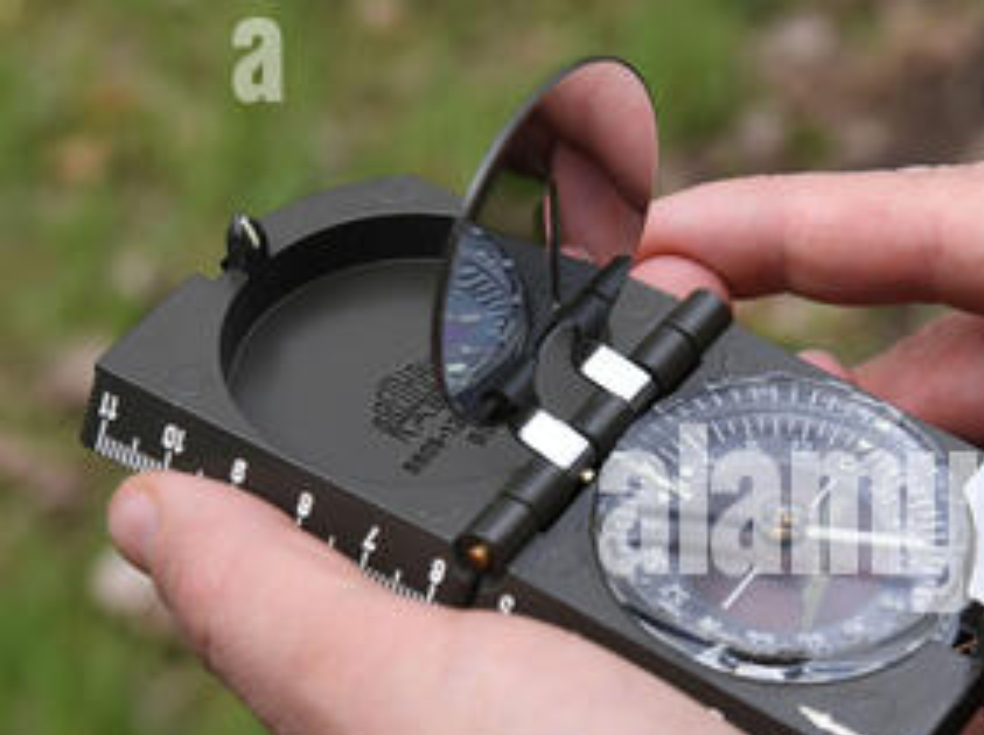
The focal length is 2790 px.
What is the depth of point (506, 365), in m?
0.358
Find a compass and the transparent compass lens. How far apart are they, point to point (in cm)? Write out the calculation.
Compass: pixel (600, 453), depth: about 35.6 cm
Transparent compass lens: pixel (782, 530), depth: about 35.3 cm
Gap across the image: about 2.5 cm
Depth gap = 35.6 - 35.3 = 0.3 cm
Distance = sqrt(gap across the image^2 + depth gap^2) = sqrt(2.5^2 + 0.3^2) = 2.5 cm
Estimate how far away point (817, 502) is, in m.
0.357
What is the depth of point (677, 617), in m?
0.342
